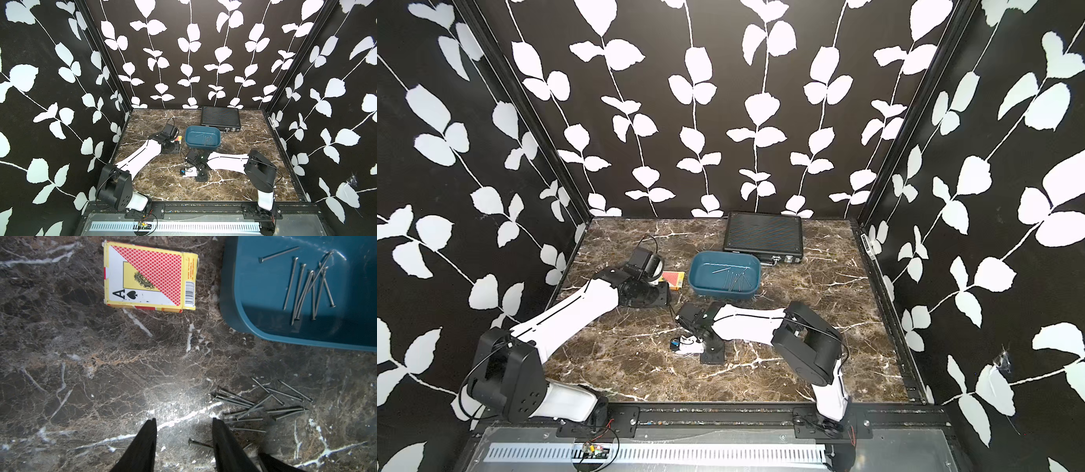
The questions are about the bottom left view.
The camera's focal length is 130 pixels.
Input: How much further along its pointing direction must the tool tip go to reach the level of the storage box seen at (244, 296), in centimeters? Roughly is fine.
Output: approximately 15 centimeters
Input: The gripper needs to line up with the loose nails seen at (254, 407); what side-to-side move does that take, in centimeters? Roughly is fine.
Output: 11 centimeters to the right
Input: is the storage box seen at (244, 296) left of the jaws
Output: no
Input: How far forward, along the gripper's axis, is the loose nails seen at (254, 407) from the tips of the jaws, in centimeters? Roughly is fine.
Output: approximately 9 centimeters
